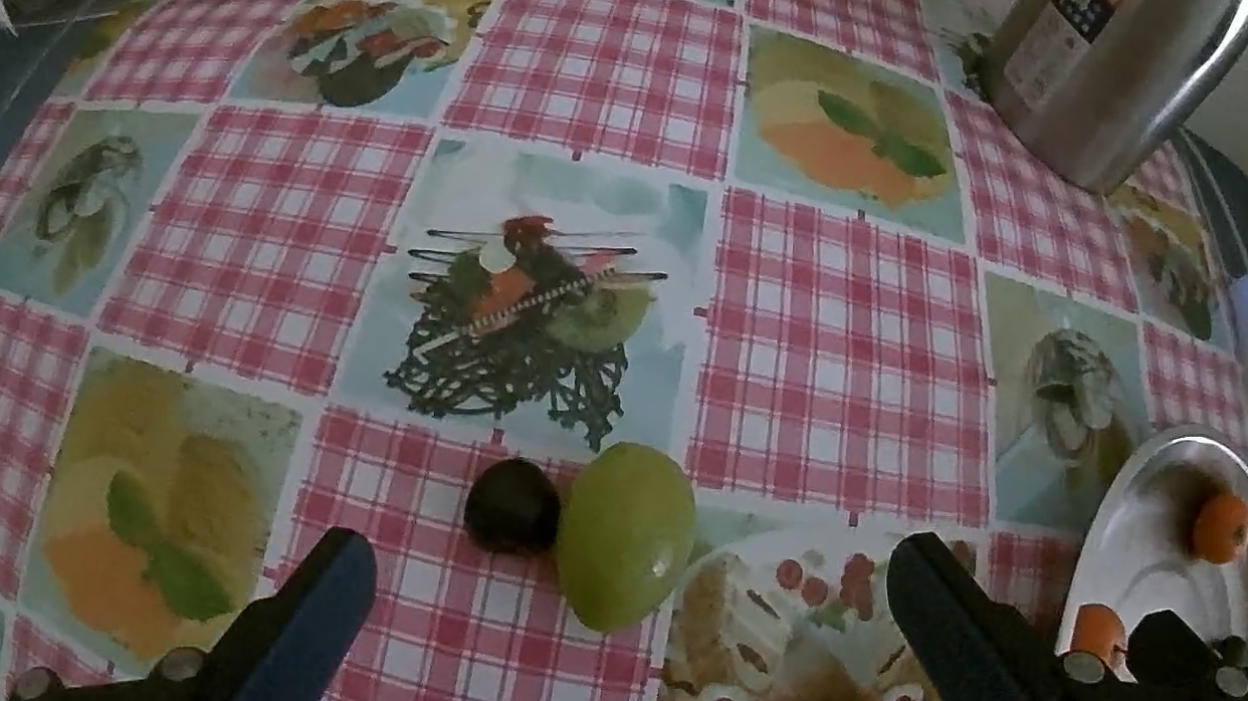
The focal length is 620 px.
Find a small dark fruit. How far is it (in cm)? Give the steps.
Location: (512, 507)
Opposite edges: (506, 554), (519, 458)
Size in pixels = sqrt((519 - 506)^2 + (554 - 458)^2) = 97 px
Physical size ≈ 2.9 cm
Distance = focal length * physical size / size in pixels = 620 * 2.9 / 97 = 18.5 cm
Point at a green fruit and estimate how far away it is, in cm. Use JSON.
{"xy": [626, 533], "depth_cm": 15.9}
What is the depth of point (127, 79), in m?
0.243
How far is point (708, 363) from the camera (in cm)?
21.7
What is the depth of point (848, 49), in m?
0.302
